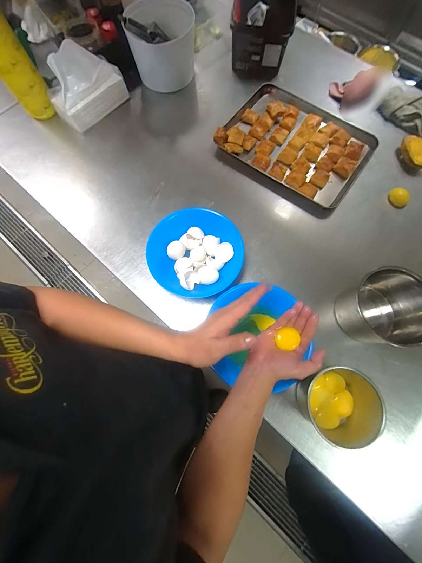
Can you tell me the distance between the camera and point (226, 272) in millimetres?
537

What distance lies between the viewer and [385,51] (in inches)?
37.42

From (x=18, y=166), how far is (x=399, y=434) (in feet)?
3.837

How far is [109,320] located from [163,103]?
29.51 inches

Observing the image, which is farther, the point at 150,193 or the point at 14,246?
the point at 14,246

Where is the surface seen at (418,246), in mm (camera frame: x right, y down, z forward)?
(540, -90, 598)

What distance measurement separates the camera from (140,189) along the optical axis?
64.1 centimetres

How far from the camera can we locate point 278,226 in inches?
24.61

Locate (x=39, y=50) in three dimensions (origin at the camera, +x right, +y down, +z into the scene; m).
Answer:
(-0.609, -0.821, 0.815)

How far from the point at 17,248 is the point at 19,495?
1989 millimetres

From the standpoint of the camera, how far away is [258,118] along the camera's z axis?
0.709 m

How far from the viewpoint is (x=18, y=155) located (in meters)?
0.685

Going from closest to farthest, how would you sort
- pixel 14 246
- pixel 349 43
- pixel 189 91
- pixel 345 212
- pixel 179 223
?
1. pixel 179 223
2. pixel 345 212
3. pixel 189 91
4. pixel 349 43
5. pixel 14 246

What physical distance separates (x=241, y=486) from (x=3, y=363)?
32.7 centimetres

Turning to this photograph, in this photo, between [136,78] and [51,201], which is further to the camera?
[136,78]

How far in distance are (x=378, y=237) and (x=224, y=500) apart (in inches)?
26.04

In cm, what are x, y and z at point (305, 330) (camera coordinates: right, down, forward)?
(16.6, 8.6, 40.3)

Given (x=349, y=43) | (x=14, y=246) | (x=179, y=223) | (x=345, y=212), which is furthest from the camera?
(x=14, y=246)

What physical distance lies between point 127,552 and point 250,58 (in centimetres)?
108.7

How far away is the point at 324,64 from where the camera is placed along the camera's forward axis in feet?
2.573

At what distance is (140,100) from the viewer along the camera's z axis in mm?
741

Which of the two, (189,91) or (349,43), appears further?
(349,43)

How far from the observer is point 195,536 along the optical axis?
10.62 inches
